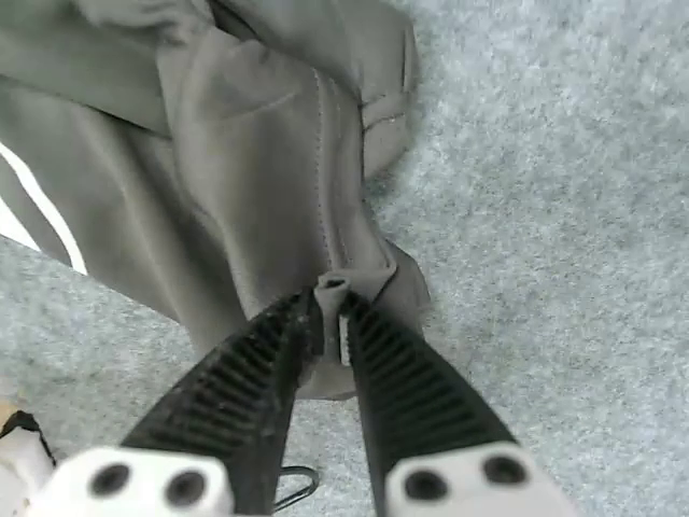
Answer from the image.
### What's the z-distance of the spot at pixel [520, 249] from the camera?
19.3 centimeters

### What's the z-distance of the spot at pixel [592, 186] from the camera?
18.4 centimeters

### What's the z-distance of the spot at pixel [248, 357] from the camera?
10.7 centimeters

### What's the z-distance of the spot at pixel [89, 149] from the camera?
16.2 centimeters

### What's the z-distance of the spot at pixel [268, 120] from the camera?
16.0 centimeters

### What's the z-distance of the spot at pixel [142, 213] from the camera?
16.8 centimeters

